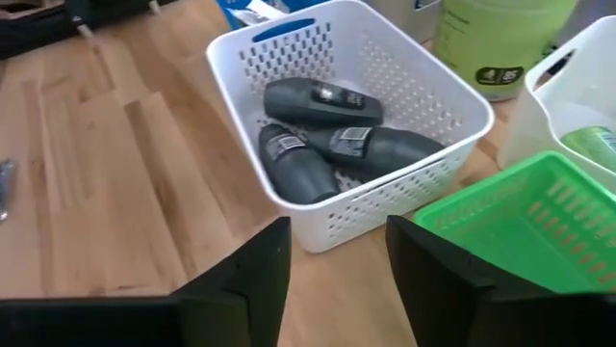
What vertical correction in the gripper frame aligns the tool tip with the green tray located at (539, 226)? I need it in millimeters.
Down by 60 millimeters.
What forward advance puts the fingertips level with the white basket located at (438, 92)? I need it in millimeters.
138 millimeters.
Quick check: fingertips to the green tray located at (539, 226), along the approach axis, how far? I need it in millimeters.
102 millimeters.
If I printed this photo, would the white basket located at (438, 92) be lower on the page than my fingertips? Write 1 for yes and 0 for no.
0.
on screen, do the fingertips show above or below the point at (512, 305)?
Above.
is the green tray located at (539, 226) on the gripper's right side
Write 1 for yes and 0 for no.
1
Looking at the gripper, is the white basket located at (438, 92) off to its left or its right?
Right.
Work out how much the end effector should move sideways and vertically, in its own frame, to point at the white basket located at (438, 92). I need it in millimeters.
Right by 80 millimeters / up by 31 millimeters.
